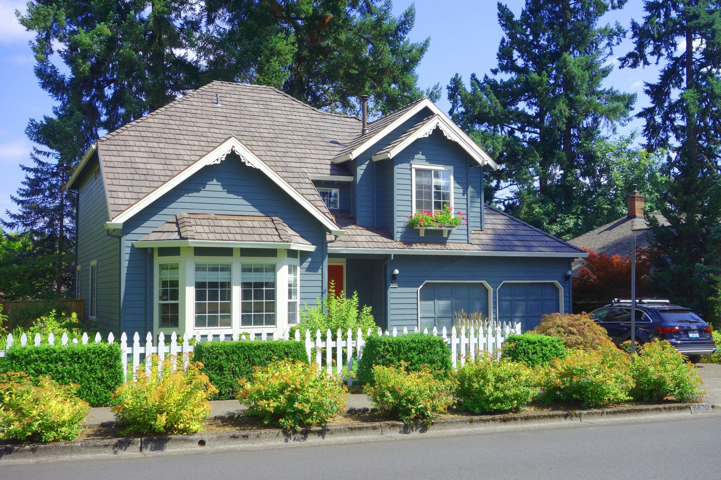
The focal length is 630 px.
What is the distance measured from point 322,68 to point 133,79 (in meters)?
9.72

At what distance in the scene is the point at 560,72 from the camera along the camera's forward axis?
36812 mm

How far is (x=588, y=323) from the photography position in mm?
13805

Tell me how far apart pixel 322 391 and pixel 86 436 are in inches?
120

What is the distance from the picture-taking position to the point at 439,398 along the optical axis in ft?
29.8

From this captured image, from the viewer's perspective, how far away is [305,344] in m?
11.1

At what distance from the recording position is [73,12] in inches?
1163

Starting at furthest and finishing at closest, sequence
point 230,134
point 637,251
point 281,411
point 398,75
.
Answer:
point 398,75
point 637,251
point 230,134
point 281,411

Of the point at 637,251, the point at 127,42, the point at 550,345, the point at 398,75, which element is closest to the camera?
the point at 550,345

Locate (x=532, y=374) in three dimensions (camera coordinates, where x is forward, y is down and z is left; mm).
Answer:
(10070, 2169, -2774)

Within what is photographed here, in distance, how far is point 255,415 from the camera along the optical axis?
9000mm

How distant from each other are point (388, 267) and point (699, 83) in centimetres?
2862

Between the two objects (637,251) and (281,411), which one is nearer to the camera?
(281,411)

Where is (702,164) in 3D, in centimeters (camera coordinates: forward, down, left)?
(2333, -282, -1276)

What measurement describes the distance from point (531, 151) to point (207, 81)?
1869 centimetres

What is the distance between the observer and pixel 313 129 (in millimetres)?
20312

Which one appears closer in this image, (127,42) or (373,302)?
(373,302)

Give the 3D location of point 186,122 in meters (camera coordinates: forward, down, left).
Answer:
(17.83, -3.35, 4.97)

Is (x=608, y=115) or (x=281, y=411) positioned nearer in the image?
(x=281, y=411)

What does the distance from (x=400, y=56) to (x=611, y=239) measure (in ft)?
47.2

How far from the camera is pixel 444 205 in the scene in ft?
61.7

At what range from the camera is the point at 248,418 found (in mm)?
9023

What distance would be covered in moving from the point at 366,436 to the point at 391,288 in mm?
9273
